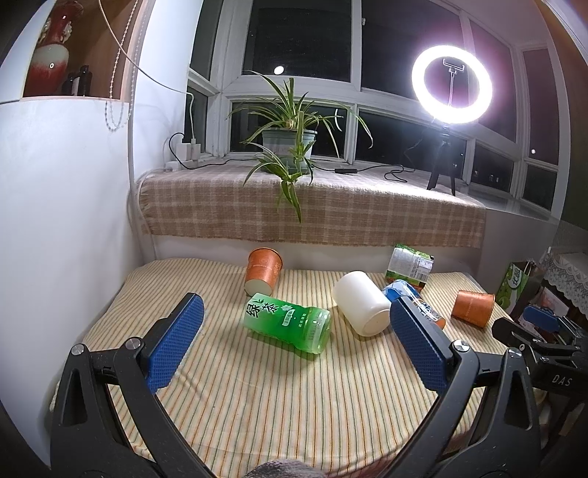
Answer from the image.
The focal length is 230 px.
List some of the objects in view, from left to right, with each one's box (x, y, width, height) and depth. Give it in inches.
- potted spider plant: [230, 72, 143, 102], 20.3 in
- green tea bottle: [243, 293, 88, 61], 10.7 in
- potted spider plant: [243, 111, 72, 112], 16.7 in
- orange paper cup: [244, 248, 39, 48], 16.4 in
- white plastic container: [332, 271, 59, 65], 12.3 in
- blue can: [383, 279, 63, 50], 14.0 in
- ring light: [412, 45, 80, 79], 18.8 in
- orange paper cup: [451, 290, 44, 38], 12.2 in

